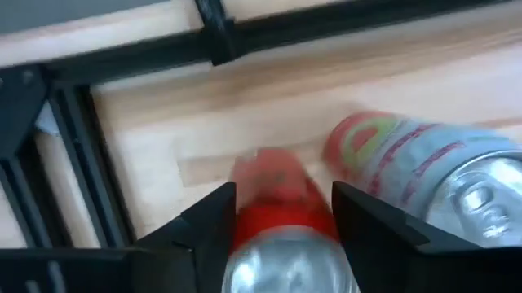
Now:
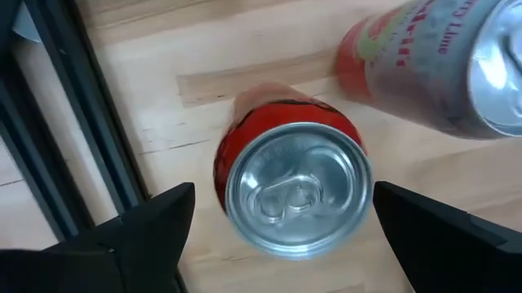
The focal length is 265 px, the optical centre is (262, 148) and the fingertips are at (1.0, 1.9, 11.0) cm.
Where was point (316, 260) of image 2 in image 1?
out of view
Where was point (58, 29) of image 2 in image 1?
[74, 123]
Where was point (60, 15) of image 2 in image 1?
[77, 111]
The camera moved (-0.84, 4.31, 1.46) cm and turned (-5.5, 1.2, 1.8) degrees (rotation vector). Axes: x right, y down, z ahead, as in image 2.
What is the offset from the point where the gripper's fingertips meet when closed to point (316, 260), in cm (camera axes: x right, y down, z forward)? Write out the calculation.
Same point in image 1: out of view, so can't triangulate
Depth ≈ 24.9 cm
Right of the camera = (x − centre x) × depth / focal length = (316 − 262) × 24.9 / 265 = 5.1 cm
Down from the camera = (y − centre y) × depth / focal length = (260 − 148) × 24.9 / 265 = 10.5 cm
Offset = (right, down, depth) − fingertips = (5.1, 10.5, 24.9) − (1.0, 1.9, 11.0) = (4.1, 8.6, 13.9) cm
Would the fingertips close on that exact spot? no
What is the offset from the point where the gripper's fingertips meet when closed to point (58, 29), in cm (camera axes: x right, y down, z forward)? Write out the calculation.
Same point in image 1: (74, 123)
Lens distortion: small
Corrected for the turn = (74, 123) rotated by (5.5, -1.2, -1.8) degrees = (62, 103)
Parallax in y = 103 − 29 = 74 px
Pixels from centre = 103 − 148 = -45 px
Depth = (focal length × move down − pixels from centre × move ahead) / parallax = (265 × 4.31 − (-45) × 1.46) / 74 = (1142.15 − (-65.7)) / 74 = 1207.85 / 74 = 16.3 cm
Right of the camera ≈ -12.7 cm
Down from the camera ≈ -7.5 cm
Offset = (right, down, depth) − fingertips = (-12.7, -7.5, 16.3) − (1.0, 1.9, 11.0) = (-13.7, -9.4, 5.3) cm
Would the fingertips close on that exact spot? no
